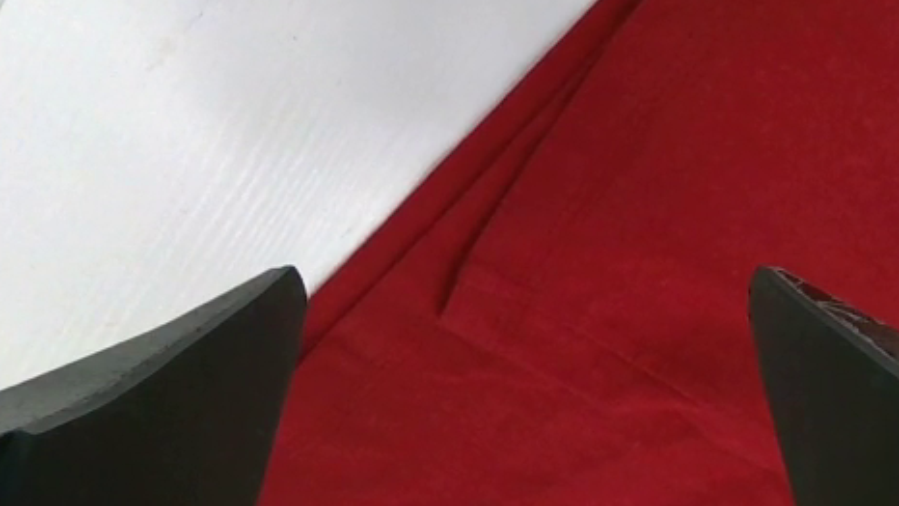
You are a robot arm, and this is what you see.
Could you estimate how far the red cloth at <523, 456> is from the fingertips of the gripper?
126 mm
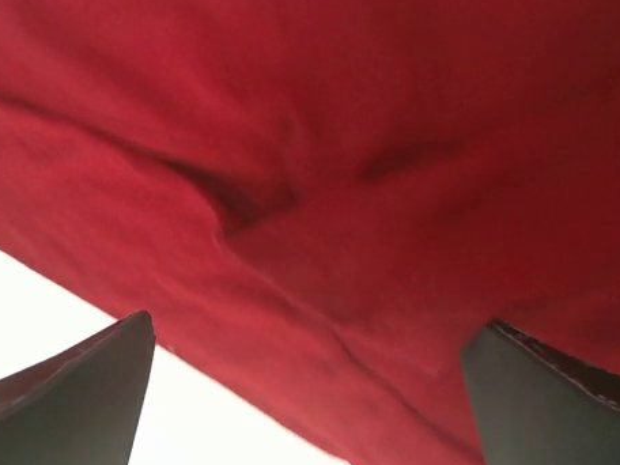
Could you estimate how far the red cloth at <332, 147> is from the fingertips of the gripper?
59 mm
